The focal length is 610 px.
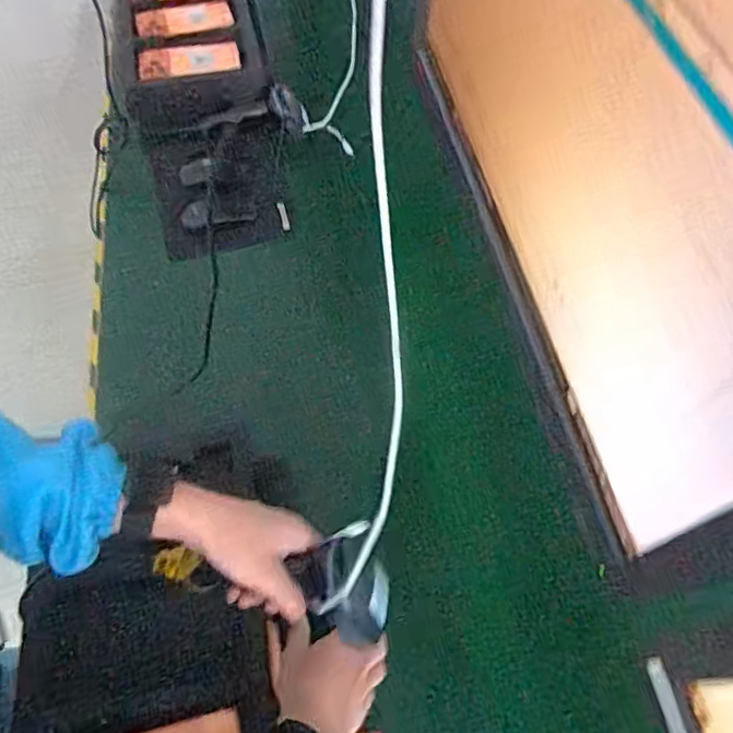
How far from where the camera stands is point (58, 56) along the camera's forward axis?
1913mm

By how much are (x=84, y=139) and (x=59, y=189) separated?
211 millimetres

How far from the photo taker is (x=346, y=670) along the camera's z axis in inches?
21.53

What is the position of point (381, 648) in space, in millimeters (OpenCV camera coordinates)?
(13, 259, 582)

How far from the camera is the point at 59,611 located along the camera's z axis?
565 millimetres

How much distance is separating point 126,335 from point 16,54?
169.2 centimetres

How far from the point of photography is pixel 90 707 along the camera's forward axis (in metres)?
0.540

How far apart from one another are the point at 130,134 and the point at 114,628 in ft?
2.243

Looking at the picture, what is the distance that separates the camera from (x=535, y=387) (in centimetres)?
72.8

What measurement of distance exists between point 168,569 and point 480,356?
16.94 inches

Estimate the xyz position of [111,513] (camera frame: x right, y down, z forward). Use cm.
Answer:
(-18.2, 10.4, 43.2)

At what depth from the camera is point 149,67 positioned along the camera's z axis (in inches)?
35.55

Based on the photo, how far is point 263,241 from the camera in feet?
2.809

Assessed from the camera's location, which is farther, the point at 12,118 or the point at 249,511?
the point at 12,118

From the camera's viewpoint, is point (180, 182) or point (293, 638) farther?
point (180, 182)

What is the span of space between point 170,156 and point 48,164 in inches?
44.25

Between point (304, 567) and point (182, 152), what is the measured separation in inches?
26.60

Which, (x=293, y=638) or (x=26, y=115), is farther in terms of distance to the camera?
(x=26, y=115)

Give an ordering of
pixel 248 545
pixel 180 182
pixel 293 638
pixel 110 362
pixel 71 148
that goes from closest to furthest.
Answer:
pixel 248 545
pixel 293 638
pixel 110 362
pixel 180 182
pixel 71 148

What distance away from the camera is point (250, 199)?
87.7cm

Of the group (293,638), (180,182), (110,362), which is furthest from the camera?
(180,182)

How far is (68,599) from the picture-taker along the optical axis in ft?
1.867

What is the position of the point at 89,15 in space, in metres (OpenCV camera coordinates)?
(-0.950, -1.202, 1.969)
